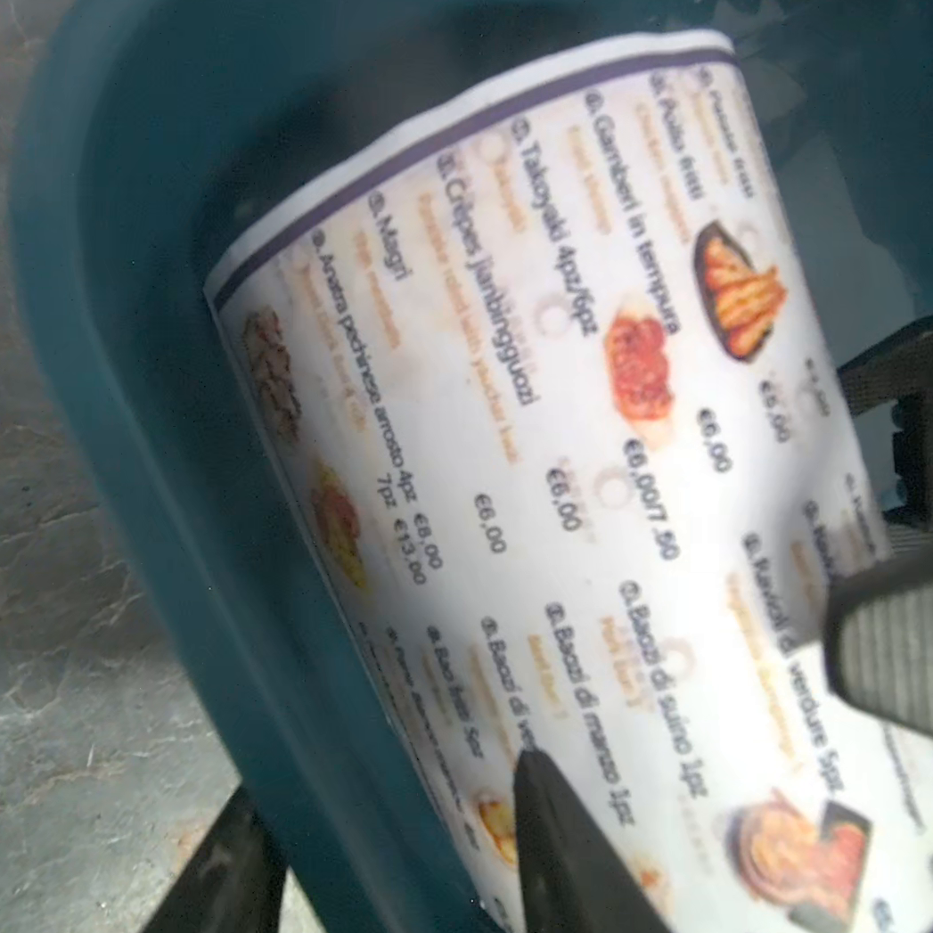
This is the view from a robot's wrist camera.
(1) Q: lateral offset of the DIM SUM INN menu from the end effector's fingertips. (in millimetres) Use signs: + is right.
Solution: +18
(2) For the tool to point directly at the DIM SUM INN menu, does it move up or down in the camera picture?
Solution: up
(3) Ignoring left-right and up-down, how far ahead of the fingers along the approach axis is the DIM SUM INN menu? (in millimetres)
Solution: 30
